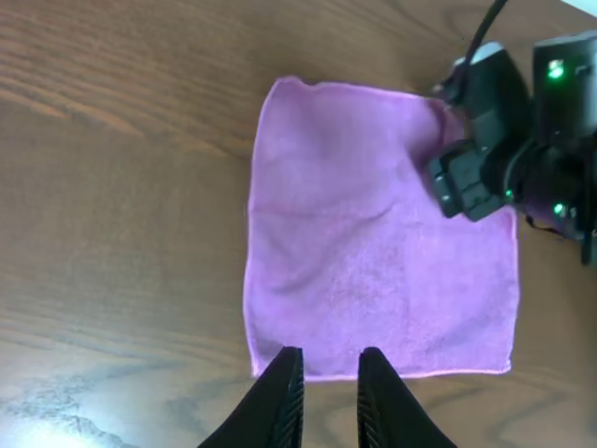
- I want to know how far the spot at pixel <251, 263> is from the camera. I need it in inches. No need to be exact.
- 14 inches
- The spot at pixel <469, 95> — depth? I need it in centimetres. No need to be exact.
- 30 centimetres
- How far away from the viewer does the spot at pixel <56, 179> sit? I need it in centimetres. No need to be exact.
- 33 centimetres
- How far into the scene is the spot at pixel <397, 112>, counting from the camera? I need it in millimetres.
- 436 millimetres
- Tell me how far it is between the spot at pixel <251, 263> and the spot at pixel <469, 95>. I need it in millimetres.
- 227 millimetres
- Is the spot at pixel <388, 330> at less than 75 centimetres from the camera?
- yes
